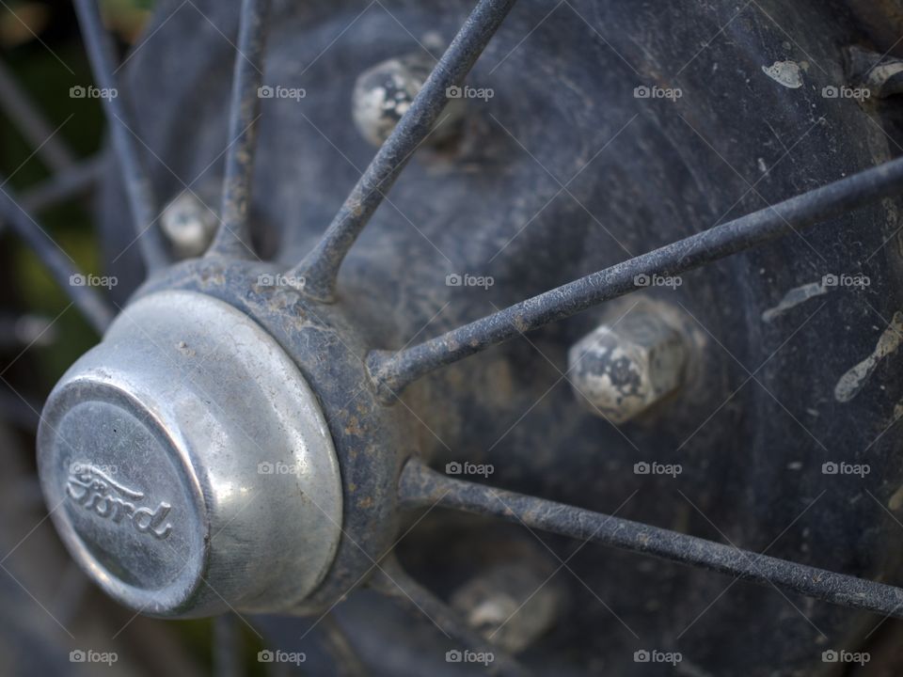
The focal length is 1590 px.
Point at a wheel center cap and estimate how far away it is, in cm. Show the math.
Pixel: (193, 464)
Edges: (117, 320), (269, 610)
Apparent size = √((269 - 117)² + (610 - 320)²) = 327 px
True size ≈ 7.2 cm
Distance = focal length × true size / apparent size = 1590 × 7.2 / 327 = 35.0 cm
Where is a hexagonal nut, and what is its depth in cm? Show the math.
Pixel: (628, 365)
Edges: (576, 394), (682, 334)
Apparent size = √((682 - 576)² + (394 - 334)²) = 122 px
True size ≈ 2.8 cm
Distance = focal length × true size / apparent size = 1590 × 2.8 / 122 = 36.5 cm
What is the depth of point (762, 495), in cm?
36.7
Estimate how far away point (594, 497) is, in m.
0.401
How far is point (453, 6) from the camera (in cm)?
39.0
